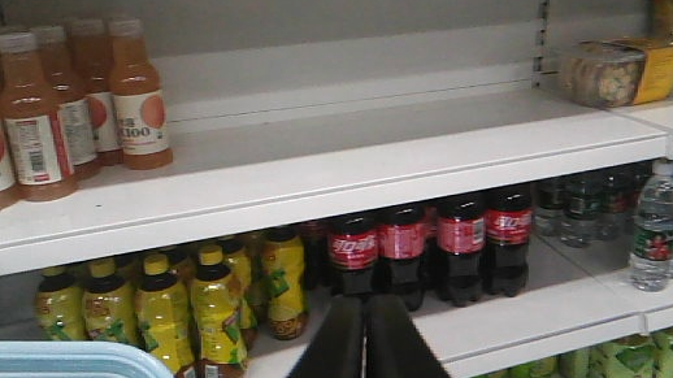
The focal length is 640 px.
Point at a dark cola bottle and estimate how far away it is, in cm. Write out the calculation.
Position in the image: (507, 216)
Endpoints: (486, 239), (527, 240)
Size in the image = sqrt((527 - 486)^2 + (240 - 239)^2) = 41 px
Real size ≈ 6.8 cm
Distance = focal length * real size / size in the image = 640 * 6.8 / 41 = 106.1 cm
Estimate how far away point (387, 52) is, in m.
1.109
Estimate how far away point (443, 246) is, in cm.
103.3
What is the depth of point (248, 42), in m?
1.035
